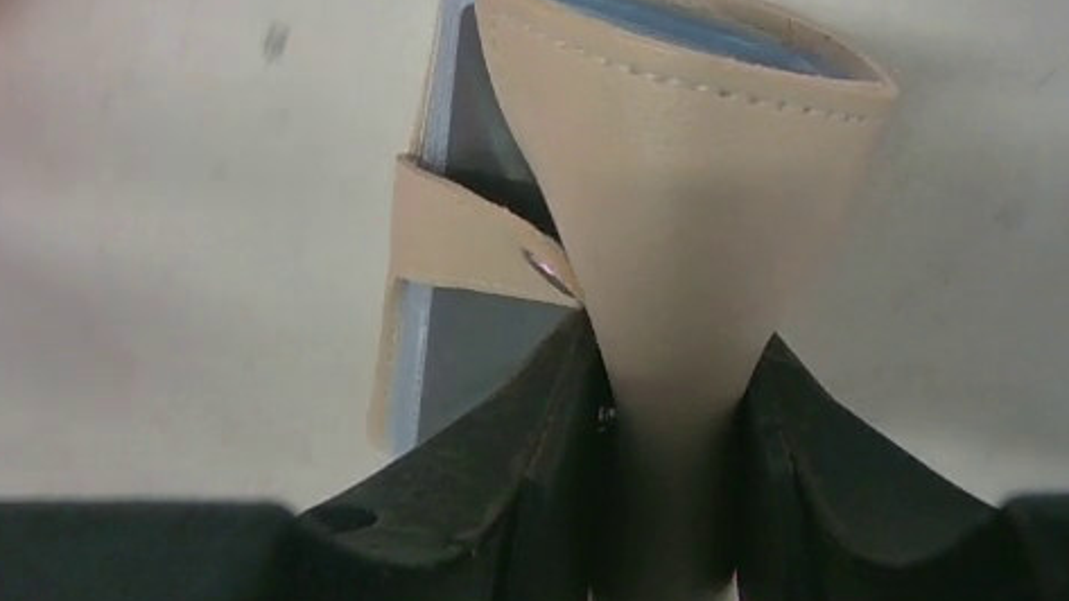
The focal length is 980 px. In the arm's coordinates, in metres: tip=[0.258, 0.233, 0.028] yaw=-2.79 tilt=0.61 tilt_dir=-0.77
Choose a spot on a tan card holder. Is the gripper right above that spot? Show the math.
Tan card holder: pixel (697, 159)
Going straight down, the gripper lands at: (664, 335)
Offset right in the picture ≈ 0.009 m
Offset up in the picture ≈ 0.032 m
Picture right, in the arm's axes = (cos(yaw), sin(yaw)) = (cos(-2.79), sin(-2.79)) = (-0.939, -0.344)
Picture up, in the arm's axes = (-sin(yaw), cos(yaw)) = (0.344, -0.939)
Move = offset right × picture right + offset up × picture up = 0.009 × (-0.939, -0.344) + 0.032 × (0.344, -0.939) = (0.003, -0.033) m
Target = tip + move = (0.258, 0.233) + (0.003, -0.033) = (0.261, 0.200) m
Distance to move = √(0.003² + (-0.033)²) = 0.033 m
Lined up (within 0.02 m)? 0.033 ≥ 0.02, so no
